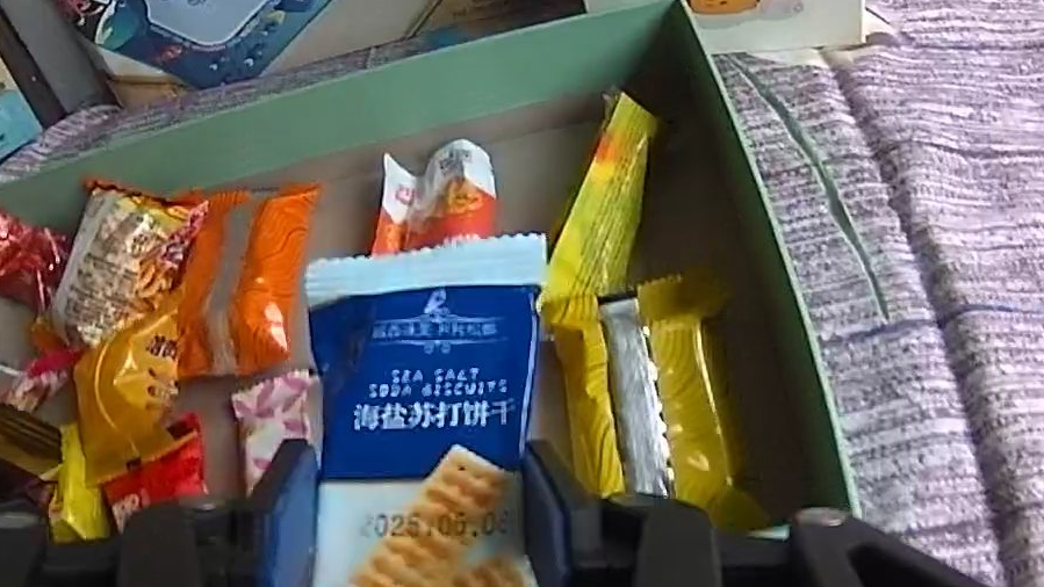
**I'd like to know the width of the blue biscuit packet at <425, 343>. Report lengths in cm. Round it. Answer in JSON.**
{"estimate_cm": 4}

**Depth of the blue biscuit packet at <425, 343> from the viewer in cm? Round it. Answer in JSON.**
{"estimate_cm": 15}

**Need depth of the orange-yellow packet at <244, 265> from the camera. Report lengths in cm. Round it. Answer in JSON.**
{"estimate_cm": 36}

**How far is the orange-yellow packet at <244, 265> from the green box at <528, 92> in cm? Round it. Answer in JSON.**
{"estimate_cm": 15}

